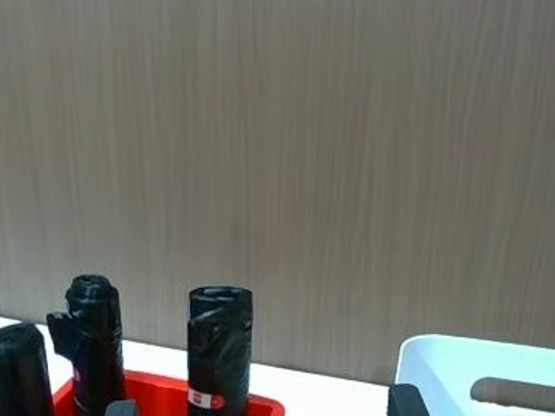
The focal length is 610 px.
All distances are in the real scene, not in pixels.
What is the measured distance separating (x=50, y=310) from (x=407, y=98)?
47.2 centimetres

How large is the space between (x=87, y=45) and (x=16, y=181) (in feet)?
0.59

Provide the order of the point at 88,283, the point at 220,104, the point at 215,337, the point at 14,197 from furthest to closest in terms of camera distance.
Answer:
the point at 14,197 > the point at 220,104 > the point at 88,283 > the point at 215,337

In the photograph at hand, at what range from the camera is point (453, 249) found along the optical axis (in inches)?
22.21

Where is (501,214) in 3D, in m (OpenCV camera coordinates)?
(0.196, 0.006, 0.544)

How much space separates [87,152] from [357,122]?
0.28 meters

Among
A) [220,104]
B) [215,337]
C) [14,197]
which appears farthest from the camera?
[14,197]

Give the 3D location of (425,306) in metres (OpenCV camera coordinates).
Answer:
(0.141, 0.095, 0.587)

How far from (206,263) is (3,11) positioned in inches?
13.11

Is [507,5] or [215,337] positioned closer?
[215,337]

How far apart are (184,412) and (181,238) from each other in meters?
0.20

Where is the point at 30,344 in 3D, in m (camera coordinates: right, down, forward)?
(-0.148, 0.081, 0.354)

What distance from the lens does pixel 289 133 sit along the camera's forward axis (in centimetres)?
57.4

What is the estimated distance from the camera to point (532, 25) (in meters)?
0.50

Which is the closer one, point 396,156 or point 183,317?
point 396,156

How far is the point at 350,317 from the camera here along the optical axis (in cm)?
61.1

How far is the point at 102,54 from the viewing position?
1.969 feet

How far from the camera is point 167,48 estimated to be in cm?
58.2

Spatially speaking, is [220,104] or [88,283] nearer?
[88,283]

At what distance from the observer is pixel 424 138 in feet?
1.78

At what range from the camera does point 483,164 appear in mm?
536

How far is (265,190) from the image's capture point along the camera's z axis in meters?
0.60

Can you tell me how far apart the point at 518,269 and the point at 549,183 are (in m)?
0.08
